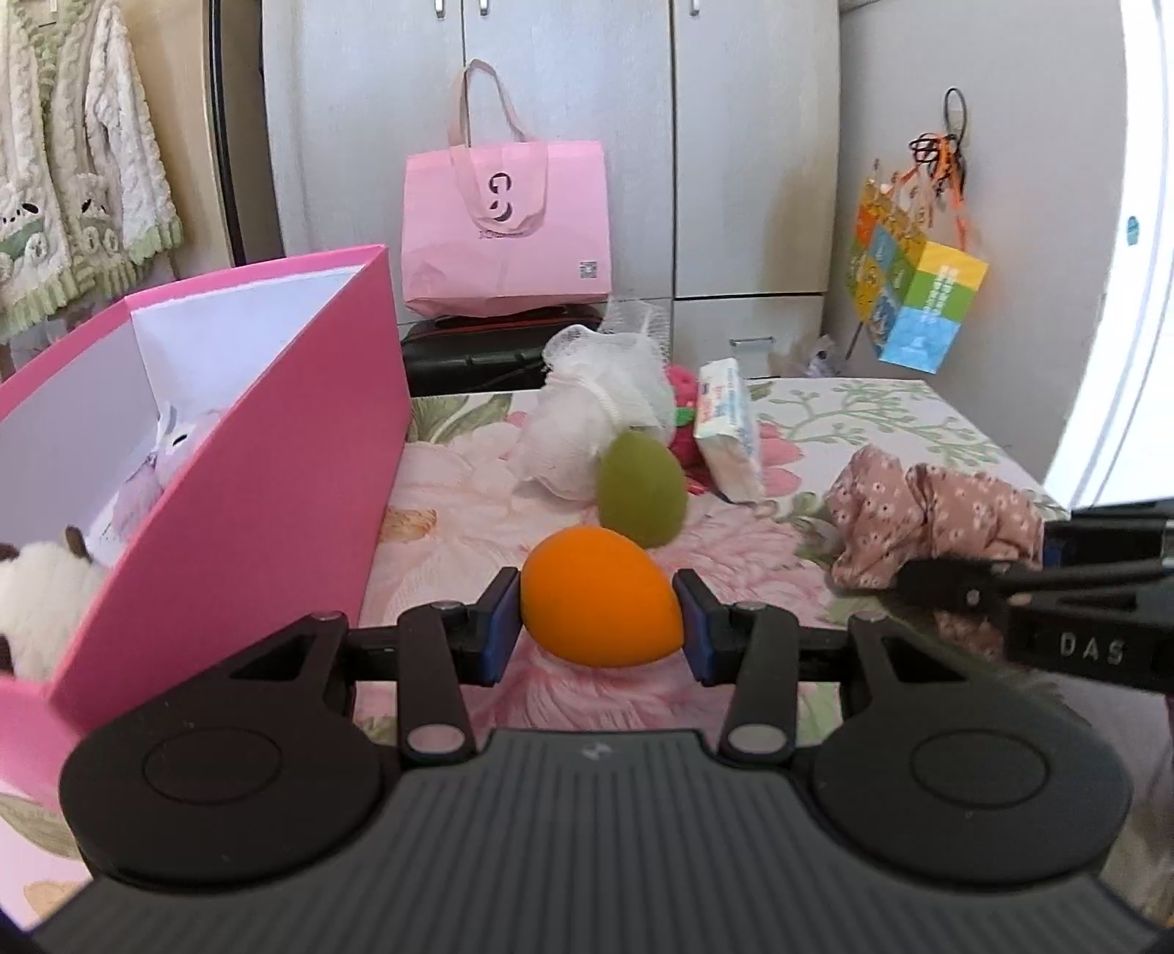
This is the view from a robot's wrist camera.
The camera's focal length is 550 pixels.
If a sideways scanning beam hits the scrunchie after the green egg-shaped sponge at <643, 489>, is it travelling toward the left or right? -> Right.
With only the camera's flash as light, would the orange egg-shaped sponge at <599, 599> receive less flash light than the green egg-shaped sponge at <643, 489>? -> No.
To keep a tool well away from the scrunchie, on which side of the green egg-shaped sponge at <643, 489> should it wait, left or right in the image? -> Left.
